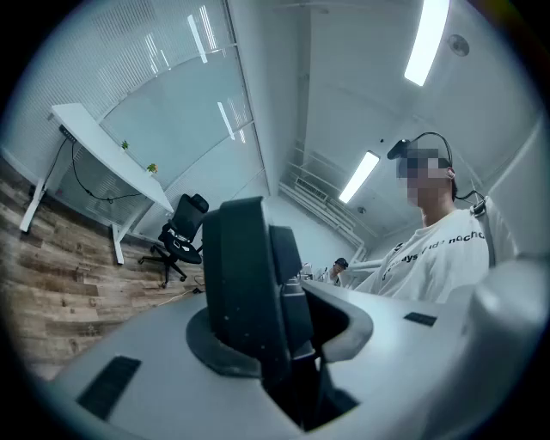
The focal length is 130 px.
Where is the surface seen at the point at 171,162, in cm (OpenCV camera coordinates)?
(-114.4, -61.3, 113.9)

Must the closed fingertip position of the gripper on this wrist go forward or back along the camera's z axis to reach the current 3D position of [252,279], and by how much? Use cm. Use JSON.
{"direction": "back", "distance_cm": 5.7}

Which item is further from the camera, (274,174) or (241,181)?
(274,174)

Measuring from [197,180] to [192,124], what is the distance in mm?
720

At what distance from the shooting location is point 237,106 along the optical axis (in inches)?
50.25

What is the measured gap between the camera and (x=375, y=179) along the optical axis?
6.247 ft

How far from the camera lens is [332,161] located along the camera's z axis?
2.348 m

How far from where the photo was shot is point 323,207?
2.899 m

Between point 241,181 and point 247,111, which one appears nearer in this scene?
point 247,111

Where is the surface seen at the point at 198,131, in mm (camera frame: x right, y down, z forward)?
(-856, -959, 1154)

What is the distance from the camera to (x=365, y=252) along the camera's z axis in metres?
2.552

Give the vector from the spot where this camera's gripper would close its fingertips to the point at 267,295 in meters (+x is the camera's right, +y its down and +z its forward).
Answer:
(-0.011, -0.021, -0.060)

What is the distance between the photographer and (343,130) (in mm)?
1698

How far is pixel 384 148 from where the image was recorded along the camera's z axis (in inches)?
56.46

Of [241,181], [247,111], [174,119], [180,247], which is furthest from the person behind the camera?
[241,181]

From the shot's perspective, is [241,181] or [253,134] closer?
[253,134]

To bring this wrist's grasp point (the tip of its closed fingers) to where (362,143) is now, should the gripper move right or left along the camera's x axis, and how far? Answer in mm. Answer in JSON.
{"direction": "right", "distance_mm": 1348}

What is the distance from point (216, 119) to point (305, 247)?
294.3 cm

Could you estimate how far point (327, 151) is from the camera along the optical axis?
7.345 feet

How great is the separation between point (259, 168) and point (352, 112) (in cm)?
182.7

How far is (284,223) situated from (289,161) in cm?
156.6

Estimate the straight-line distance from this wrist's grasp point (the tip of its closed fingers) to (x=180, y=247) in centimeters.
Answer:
155.4

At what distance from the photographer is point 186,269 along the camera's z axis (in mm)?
1673

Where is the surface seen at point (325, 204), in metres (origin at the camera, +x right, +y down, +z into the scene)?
(1.163, -0.317, 2.918)

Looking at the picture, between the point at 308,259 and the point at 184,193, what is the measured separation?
2.751 meters

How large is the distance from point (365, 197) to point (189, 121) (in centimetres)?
312.1

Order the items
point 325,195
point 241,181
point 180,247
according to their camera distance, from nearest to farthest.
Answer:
point 180,247, point 241,181, point 325,195
